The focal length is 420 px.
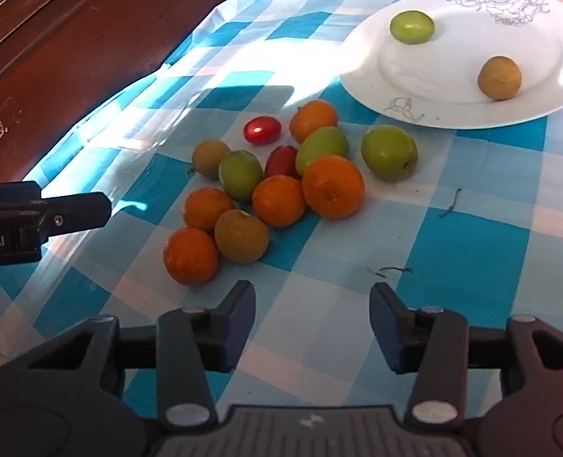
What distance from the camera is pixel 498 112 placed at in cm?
21.5

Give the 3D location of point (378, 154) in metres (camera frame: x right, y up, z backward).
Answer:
(0.052, 0.040, -0.220)

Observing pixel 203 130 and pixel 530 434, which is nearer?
pixel 530 434

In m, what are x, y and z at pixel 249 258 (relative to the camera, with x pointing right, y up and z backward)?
(-0.017, -0.016, -0.225)

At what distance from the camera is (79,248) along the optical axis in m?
0.30

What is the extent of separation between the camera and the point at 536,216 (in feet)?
0.61

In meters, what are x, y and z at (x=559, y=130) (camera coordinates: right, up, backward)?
(0.169, 0.057, -0.209)

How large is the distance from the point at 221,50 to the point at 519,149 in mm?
338

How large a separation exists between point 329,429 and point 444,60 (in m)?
0.29

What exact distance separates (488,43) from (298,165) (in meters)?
0.18

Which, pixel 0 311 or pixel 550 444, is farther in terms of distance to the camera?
pixel 0 311

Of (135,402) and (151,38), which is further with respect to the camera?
(151,38)

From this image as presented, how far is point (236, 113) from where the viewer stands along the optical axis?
32.9cm

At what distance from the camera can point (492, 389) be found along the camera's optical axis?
151 millimetres

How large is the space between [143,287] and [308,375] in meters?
0.12

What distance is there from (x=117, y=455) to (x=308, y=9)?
468 millimetres

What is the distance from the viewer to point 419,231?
20.6cm

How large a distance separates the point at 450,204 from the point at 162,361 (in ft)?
0.58

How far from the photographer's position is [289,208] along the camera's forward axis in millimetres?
226

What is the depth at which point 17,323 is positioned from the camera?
0.919 ft

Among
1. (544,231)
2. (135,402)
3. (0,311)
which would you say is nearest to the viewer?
(544,231)

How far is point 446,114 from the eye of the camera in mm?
229

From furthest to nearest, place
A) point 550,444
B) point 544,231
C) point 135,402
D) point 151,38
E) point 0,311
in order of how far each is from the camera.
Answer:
point 151,38 > point 0,311 > point 135,402 > point 544,231 > point 550,444
